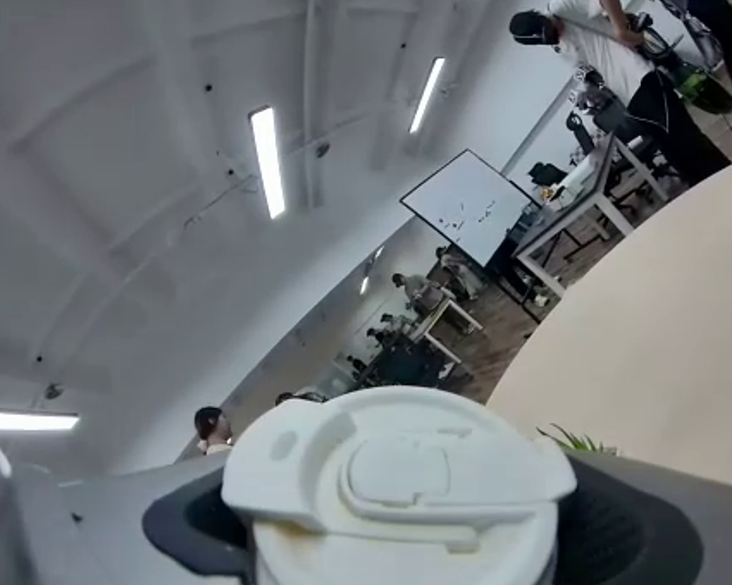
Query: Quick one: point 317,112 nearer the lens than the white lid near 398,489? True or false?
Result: false
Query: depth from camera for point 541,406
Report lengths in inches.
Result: It's roughly 16.3 inches from the lens.
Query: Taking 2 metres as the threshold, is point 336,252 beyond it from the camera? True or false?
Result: true
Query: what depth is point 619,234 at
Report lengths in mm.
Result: Approximately 1680 millimetres.
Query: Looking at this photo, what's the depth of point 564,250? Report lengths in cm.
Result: Maybe 246.5 centimetres.
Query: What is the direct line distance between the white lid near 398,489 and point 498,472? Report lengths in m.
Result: Looks like 0.029 metres.
